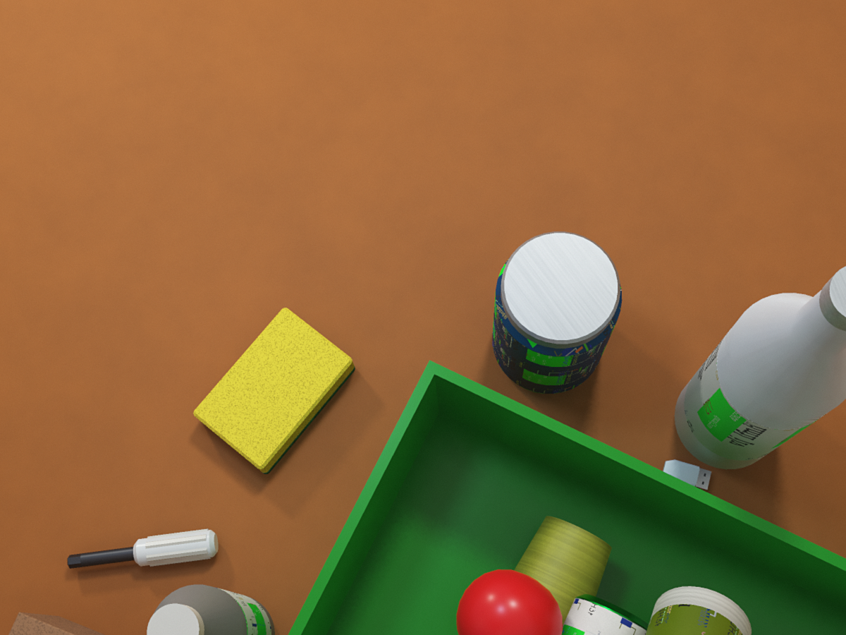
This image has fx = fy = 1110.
Q: How far into the scene is the plug at pixel 688,473, counting from the camera in metres? Answer in a sentence.
A: Its depth is about 0.813 m.
Q: Along the viewing direction, how far away is the sponge at pixel 275,390 in metres? Answer in a sentence.
A: It's about 0.825 m away.
Q: What distance is there between the spot at pixel 500,302 and the screwdriver at pixel 155,550 in metres? Tell me briefly.
A: 0.309 m
Q: How distant is the plug at pixel 688,473 from the sponge at pixel 275,390 in metres? Tell me briefly.
A: About 0.310 m.
Q: If you measured straight from the spot at pixel 545,89 to the jar at pixel 555,311 with a ruler, what would you get in metres? Tell me briefly.
A: About 0.270 m.
Q: Next, the distance between the spot at pixel 544,351 and the spot at pixel 370,619. Report lengths in metres. Tell me briefly.
A: About 0.236 m, straight-line.
Q: Going by depth from the camera, is the spot at pixel 486,352 the nearer one relative to the jar at pixel 555,311? Answer yes or no.
A: no
